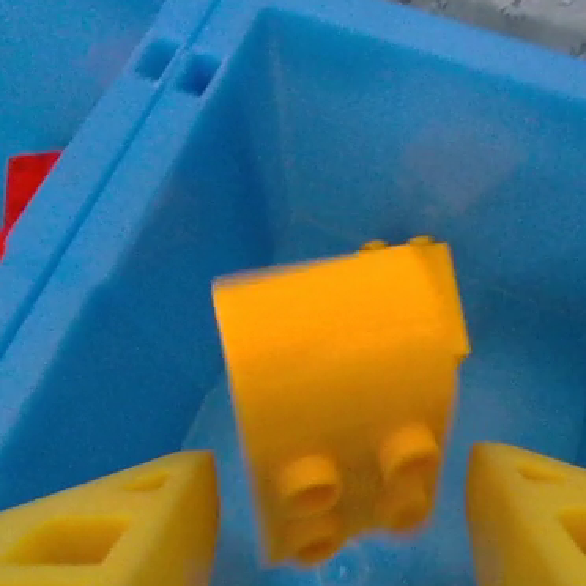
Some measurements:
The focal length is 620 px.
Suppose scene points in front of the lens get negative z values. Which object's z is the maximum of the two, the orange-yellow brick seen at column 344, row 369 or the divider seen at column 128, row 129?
the orange-yellow brick
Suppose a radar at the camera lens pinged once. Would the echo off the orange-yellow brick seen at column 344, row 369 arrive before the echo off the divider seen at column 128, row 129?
yes
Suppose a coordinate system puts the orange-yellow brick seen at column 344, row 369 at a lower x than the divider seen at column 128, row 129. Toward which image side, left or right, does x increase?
left
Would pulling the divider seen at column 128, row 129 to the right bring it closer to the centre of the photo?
yes
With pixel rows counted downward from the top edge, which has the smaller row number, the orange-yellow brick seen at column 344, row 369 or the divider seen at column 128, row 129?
the divider
